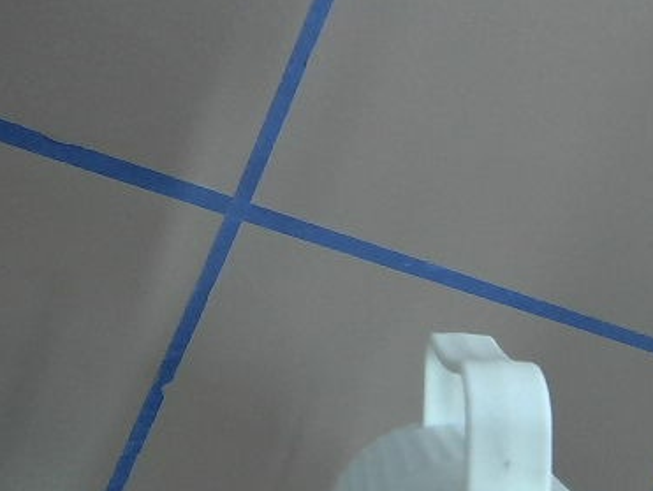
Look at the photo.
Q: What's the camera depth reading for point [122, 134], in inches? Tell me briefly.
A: About 14.6 in from the camera.
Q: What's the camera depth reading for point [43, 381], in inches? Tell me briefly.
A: About 15.8 in from the camera.
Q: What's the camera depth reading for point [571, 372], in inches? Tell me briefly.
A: About 21.3 in from the camera.
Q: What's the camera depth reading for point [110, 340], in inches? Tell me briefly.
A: About 16.0 in from the camera.
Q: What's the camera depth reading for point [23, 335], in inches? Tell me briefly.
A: About 15.3 in from the camera.
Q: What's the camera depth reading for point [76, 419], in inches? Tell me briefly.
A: About 16.3 in from the camera.
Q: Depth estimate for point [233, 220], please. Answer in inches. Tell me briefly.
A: I'd estimate 16.1 in.
